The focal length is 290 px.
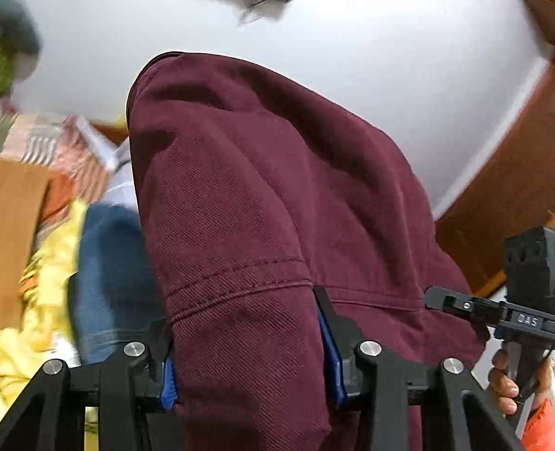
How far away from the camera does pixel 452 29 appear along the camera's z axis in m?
1.117

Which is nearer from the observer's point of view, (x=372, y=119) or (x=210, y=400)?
(x=210, y=400)

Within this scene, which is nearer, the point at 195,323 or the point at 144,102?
the point at 195,323

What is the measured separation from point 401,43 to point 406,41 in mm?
39

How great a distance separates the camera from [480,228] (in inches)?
71.92

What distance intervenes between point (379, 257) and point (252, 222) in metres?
0.107

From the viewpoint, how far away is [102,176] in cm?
65.3

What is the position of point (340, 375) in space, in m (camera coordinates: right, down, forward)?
(0.019, 0.045, 0.076)

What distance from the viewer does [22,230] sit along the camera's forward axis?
379 mm

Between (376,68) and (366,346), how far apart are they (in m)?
1.561

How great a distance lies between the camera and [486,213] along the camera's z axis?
5.896ft

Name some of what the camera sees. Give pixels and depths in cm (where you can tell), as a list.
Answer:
- yellow garment (32,318): 28.7 cm
- wooden door (541,164)
- large maroon garment (261,210): 10.1 cm

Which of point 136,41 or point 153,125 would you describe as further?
point 136,41

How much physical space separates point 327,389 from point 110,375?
0.064 meters

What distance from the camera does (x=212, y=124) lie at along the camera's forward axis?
0.121 m

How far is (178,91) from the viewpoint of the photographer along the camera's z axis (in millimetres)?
129

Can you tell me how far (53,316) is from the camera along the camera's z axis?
0.841ft

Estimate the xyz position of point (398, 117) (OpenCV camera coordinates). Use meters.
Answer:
(0.744, -0.643, 1.538)
